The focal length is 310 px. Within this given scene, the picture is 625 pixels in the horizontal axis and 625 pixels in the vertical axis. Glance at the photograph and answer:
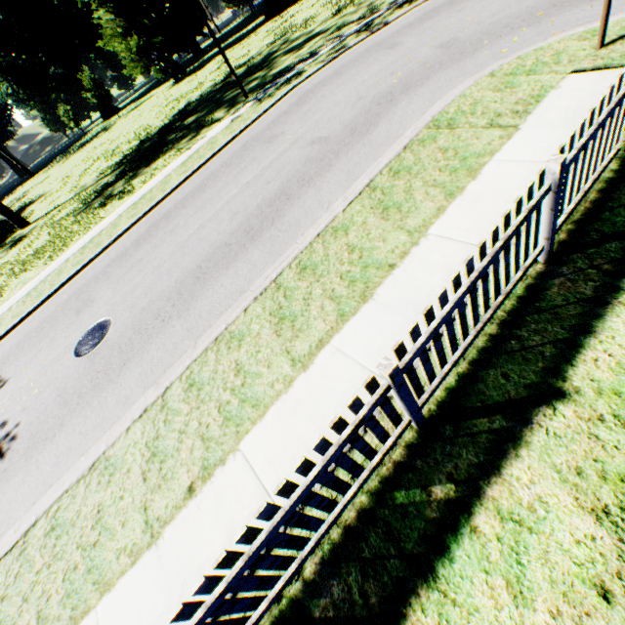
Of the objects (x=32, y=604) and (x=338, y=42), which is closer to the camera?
(x=32, y=604)

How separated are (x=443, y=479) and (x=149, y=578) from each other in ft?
11.0

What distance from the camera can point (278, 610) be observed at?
2.85m

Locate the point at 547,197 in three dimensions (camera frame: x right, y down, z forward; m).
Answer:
(2.34, -1.14, 3.12)

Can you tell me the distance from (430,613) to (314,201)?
21.9 feet

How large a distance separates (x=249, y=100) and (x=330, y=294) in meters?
15.1

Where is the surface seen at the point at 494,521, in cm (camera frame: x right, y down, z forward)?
(150, 172, 257)

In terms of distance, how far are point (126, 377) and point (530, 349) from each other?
661cm

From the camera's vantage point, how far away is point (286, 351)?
4535 mm

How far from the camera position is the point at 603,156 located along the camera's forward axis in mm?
3775

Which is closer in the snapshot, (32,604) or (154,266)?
(32,604)

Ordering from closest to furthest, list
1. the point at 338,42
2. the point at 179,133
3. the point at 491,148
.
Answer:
1. the point at 491,148
2. the point at 338,42
3. the point at 179,133

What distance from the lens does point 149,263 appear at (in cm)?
895

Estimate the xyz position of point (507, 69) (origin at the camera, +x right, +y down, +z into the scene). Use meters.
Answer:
(4.05, -5.04, 6.50)

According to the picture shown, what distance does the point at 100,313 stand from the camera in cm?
838

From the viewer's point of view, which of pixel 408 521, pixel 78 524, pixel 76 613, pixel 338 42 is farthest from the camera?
pixel 338 42

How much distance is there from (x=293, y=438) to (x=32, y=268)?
57.6 ft

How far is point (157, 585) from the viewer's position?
132 inches

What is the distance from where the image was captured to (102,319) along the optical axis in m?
8.11

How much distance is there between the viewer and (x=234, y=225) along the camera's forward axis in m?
8.01

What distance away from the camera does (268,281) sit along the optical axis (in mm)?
5746

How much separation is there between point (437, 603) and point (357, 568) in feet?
2.17

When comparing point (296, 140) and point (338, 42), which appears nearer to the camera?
point (296, 140)
